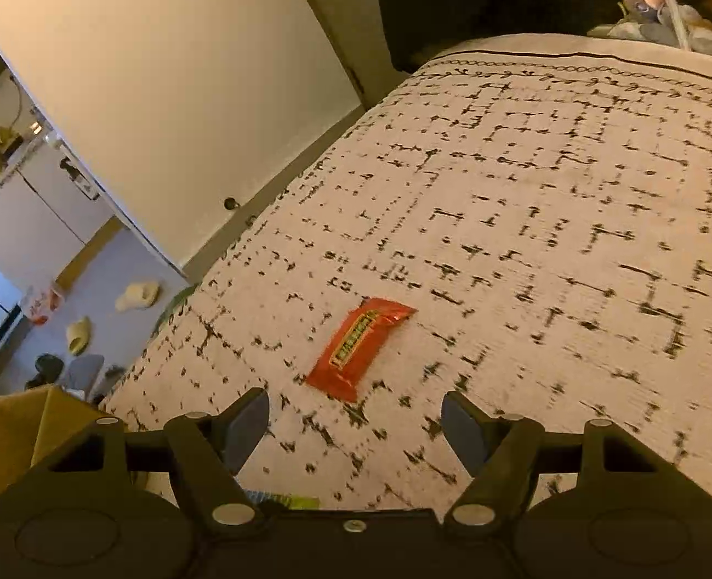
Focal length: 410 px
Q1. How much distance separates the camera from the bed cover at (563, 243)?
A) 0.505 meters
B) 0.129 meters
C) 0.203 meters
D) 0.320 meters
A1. C

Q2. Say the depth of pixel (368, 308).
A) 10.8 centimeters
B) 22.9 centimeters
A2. B

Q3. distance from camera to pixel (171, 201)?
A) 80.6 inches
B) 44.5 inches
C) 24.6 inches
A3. B

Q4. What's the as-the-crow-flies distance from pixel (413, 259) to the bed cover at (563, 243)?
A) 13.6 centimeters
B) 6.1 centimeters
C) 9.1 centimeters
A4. C

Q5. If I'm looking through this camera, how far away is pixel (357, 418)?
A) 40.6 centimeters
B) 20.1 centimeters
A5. B

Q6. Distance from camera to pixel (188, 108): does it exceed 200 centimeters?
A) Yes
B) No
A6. B

